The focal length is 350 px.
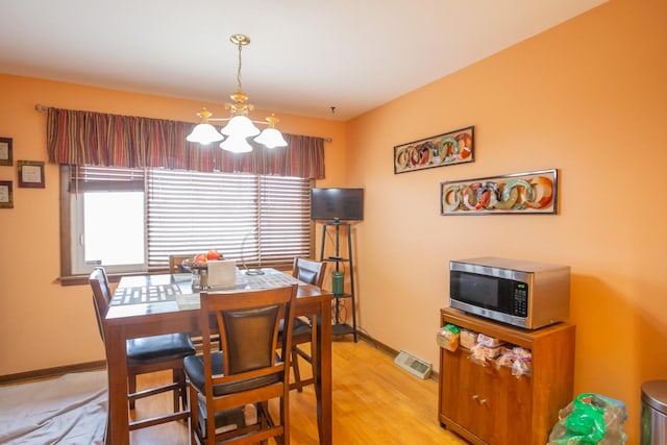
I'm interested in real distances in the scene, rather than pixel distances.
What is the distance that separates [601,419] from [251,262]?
310cm

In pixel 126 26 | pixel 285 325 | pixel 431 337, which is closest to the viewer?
pixel 285 325

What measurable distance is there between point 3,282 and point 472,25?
4000 millimetres

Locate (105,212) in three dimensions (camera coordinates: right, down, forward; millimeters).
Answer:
(-2099, -96, 3209)

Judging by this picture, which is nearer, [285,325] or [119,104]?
[285,325]

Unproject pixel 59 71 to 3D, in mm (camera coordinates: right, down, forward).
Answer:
(-2182, -1205, 2777)

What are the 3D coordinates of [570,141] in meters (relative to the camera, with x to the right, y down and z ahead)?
(1.39, -0.48, 2.04)

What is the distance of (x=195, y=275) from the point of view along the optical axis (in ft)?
7.63

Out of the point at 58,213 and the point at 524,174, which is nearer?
the point at 524,174

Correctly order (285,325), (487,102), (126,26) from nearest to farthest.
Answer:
(285,325), (126,26), (487,102)

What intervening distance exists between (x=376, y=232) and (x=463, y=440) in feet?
6.70

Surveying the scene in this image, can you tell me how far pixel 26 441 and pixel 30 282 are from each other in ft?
4.46

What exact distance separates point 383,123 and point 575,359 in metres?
2.60

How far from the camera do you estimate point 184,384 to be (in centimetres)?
227

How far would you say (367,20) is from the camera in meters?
2.07

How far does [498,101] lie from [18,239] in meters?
3.94

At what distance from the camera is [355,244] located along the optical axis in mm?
4098

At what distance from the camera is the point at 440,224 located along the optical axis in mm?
2924

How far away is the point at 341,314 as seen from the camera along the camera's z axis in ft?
13.9

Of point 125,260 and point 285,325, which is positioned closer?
point 285,325

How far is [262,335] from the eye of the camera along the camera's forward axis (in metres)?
1.67

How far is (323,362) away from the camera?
203 centimetres

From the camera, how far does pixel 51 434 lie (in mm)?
2170
